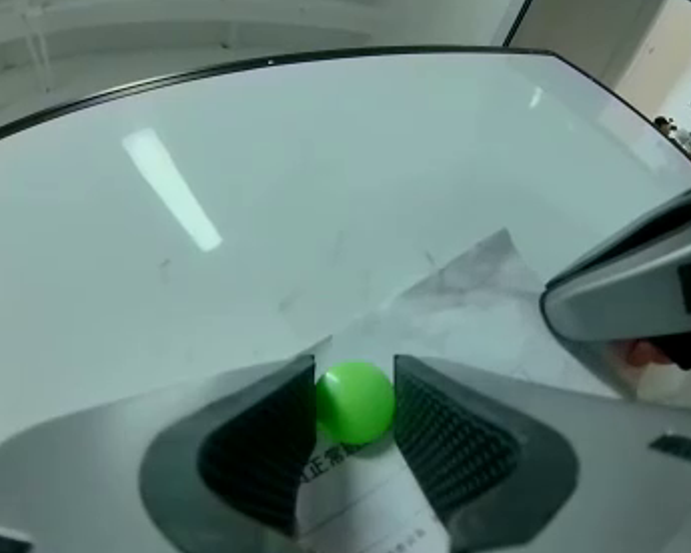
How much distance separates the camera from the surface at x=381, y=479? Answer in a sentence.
Along the camera's viewing axis, the surface at x=381, y=479 is 0.107m out.
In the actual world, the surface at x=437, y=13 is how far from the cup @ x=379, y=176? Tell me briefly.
No cup in view, so I can't say.
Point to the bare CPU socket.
I can't find the bare CPU socket in this picture.
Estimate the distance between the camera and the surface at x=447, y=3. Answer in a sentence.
The estimated depth of the surface at x=447, y=3 from the camera is 1.228m.
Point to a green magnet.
x=355, y=409
